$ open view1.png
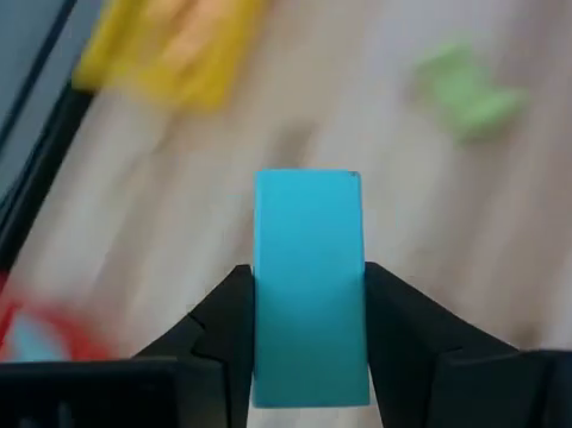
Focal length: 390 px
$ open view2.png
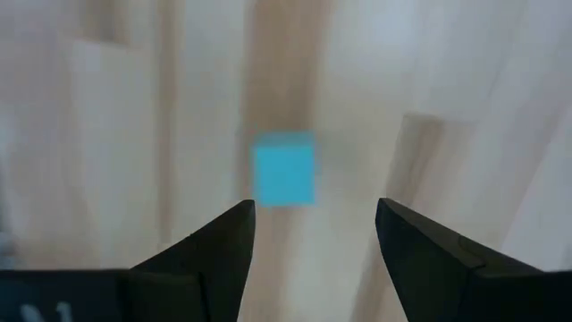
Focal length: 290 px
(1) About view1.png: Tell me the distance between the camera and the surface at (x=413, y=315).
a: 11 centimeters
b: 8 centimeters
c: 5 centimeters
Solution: b
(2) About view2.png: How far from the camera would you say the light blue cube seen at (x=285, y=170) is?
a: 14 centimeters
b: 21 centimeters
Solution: a
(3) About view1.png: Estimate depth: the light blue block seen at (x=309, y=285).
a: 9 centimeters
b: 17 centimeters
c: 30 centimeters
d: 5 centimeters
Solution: a
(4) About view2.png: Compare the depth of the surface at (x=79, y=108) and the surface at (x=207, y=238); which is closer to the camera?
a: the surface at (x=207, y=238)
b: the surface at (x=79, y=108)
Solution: a
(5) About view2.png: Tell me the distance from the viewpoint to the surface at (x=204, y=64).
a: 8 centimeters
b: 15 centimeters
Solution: b
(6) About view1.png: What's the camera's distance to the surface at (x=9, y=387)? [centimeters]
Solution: 3 centimeters.
